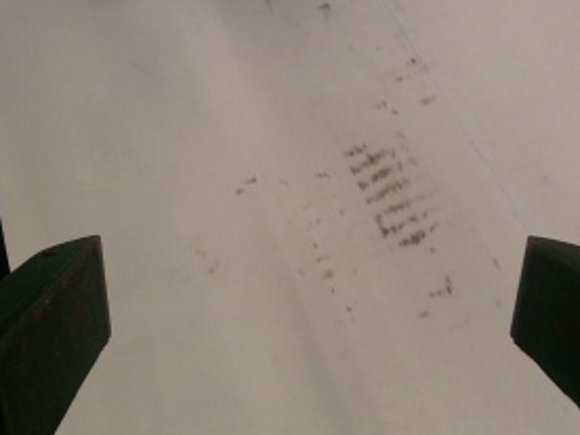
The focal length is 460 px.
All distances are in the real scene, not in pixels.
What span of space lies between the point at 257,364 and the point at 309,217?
92mm

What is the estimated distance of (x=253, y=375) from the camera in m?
0.252

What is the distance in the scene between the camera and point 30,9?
1.138ft

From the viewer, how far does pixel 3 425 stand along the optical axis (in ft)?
0.188

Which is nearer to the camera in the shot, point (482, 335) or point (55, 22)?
point (482, 335)

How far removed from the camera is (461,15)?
1.069ft

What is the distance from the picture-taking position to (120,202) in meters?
0.289

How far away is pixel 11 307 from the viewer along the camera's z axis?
65 mm

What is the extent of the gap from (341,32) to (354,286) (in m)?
0.180

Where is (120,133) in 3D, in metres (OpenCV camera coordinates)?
(-0.115, -0.057, 0.305)

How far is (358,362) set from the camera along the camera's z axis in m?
0.252

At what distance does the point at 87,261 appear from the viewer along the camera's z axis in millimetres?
84

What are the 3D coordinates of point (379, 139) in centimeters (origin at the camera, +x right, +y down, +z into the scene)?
(5.6, -4.9, 29.6)

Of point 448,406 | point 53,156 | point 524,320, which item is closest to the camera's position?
point 524,320

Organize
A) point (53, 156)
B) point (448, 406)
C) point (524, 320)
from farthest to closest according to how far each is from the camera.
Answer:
point (53, 156)
point (448, 406)
point (524, 320)

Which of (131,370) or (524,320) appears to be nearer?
(524,320)

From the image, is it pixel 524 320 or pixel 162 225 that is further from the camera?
pixel 162 225

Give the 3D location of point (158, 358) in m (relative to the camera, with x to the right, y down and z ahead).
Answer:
(-0.076, 0.081, 0.256)

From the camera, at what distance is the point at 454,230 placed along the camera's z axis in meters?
0.275

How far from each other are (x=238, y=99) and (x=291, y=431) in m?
0.209

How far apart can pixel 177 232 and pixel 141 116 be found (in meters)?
0.089

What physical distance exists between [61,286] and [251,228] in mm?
207

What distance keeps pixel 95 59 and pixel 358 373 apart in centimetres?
27.9
